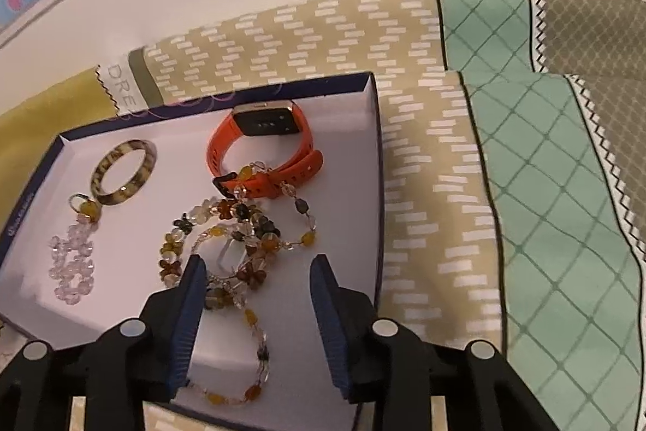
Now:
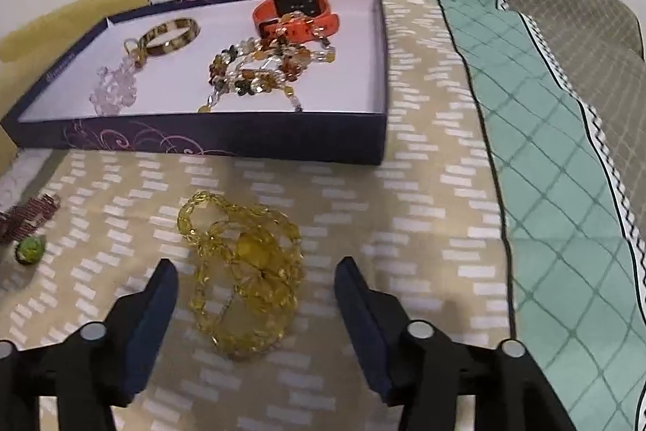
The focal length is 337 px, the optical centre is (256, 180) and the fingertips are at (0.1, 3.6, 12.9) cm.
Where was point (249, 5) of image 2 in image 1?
[207, 122]
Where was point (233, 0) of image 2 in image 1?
[188, 114]
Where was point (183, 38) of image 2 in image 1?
[136, 180]
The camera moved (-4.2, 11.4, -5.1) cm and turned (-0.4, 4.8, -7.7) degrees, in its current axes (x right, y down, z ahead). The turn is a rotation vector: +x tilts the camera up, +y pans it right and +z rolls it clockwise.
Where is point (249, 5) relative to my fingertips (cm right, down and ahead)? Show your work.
Match in image 1: (207, 122)
Lens distortion: too large to triangulate
Depth ≈ 28.6 cm
Right of the camera ≈ -0.7 cm
Down from the camera ≈ -16.4 cm
Offset = (right, down, depth) - fingertips = (-0.7, -16.4, 28.6) - (0.1, 3.6, 12.9) = (-0.8, -20.0, 15.7) cm
Between the fingers? no
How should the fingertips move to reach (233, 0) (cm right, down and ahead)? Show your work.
Match in image 1: (188, 114)
Lens distortion: too large to triangulate
Depth ≈ 28.9 cm
Right of the camera ≈ -2.2 cm
Down from the camera ≈ -17.1 cm
Offset = (right, down, depth) - fingertips = (-2.2, -17.1, 28.9) - (0.1, 3.6, 12.9) = (-2.3, -20.7, 16.0) cm
Between the fingers? no
